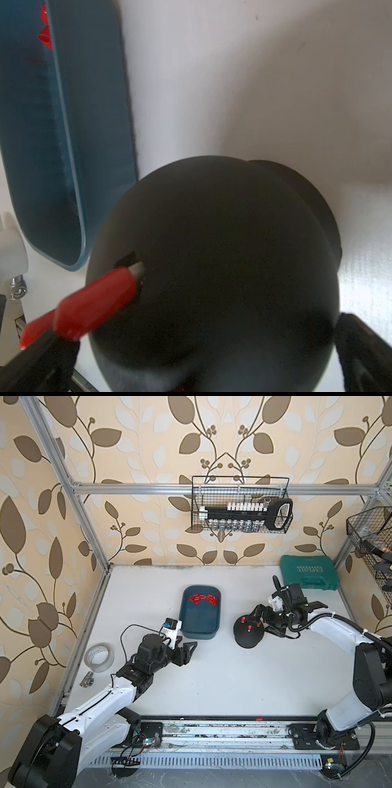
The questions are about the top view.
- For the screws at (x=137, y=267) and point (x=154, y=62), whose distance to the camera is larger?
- Point (x=154, y=62)
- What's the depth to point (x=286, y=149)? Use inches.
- 6.3 in
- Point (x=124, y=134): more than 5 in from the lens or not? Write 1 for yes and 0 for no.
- 1
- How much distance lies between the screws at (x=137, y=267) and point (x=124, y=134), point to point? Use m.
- 0.160 m
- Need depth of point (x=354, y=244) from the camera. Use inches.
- 5.8 in
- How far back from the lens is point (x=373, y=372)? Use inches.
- 3.1 in
